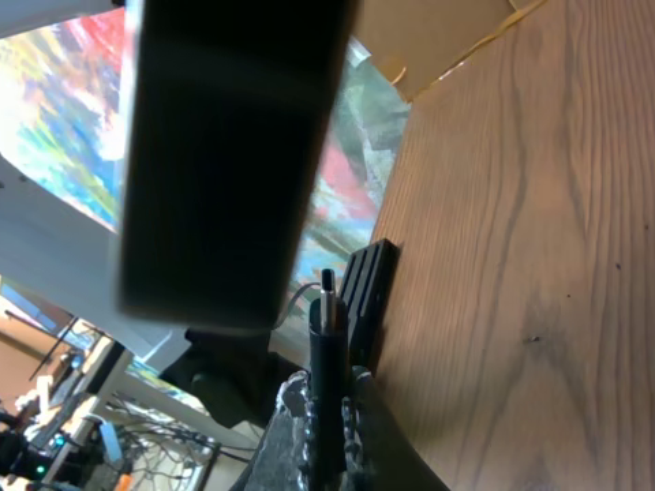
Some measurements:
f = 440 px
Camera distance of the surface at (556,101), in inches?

Approximately 17.2 inches.

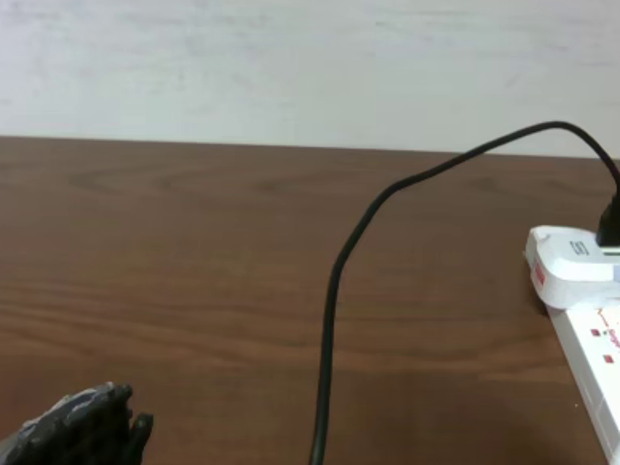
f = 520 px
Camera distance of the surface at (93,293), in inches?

Approximately 16.0 inches.

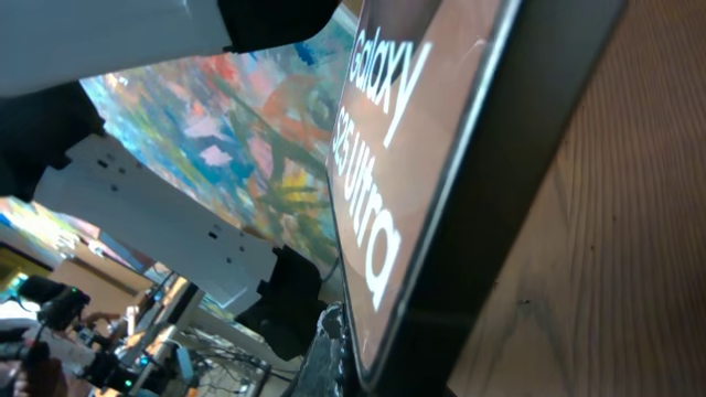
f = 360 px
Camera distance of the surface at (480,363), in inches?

Approximately 12.2 inches.

